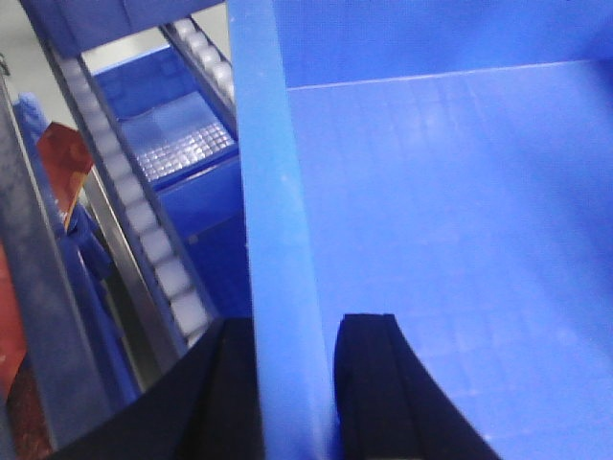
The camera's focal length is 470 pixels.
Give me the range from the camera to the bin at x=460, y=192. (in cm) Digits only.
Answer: 30.5
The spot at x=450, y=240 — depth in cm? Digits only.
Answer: 28.8
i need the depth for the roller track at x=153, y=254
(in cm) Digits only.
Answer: 43.1
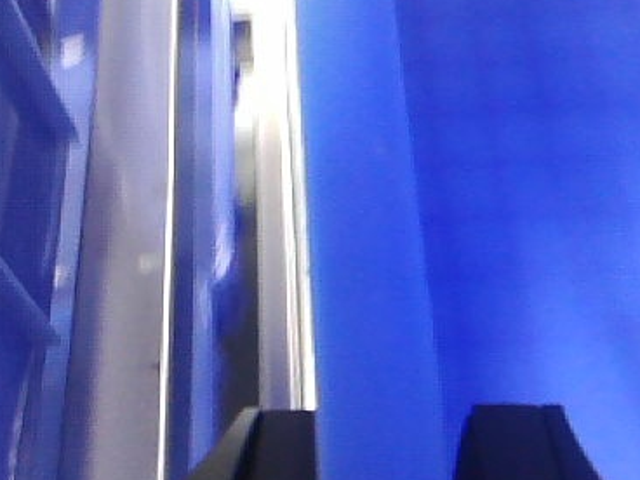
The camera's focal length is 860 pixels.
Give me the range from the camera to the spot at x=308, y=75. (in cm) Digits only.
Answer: 11.7
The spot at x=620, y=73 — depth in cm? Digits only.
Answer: 29.3
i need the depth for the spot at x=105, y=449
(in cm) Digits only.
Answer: 28.6
